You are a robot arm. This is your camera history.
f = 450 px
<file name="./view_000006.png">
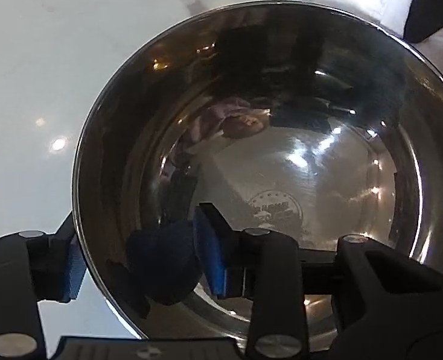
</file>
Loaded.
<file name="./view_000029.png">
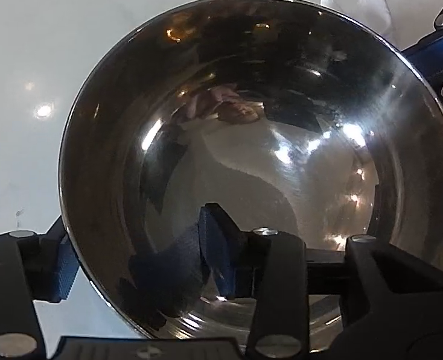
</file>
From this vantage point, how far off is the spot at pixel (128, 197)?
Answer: 0.151 m.
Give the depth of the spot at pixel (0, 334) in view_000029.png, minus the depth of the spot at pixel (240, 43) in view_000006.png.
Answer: -0.096 m.
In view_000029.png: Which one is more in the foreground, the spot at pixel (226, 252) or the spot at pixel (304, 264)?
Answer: The spot at pixel (304, 264).
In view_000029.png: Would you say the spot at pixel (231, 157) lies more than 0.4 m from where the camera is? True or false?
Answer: False.
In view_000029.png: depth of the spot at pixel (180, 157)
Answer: 0.172 m.
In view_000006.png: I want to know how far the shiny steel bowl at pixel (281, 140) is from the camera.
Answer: 0.183 m.
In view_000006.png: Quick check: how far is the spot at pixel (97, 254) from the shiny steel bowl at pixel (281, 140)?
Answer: 0.093 m.
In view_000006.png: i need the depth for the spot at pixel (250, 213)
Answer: 0.181 m.
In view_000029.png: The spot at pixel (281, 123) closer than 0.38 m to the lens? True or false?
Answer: True.
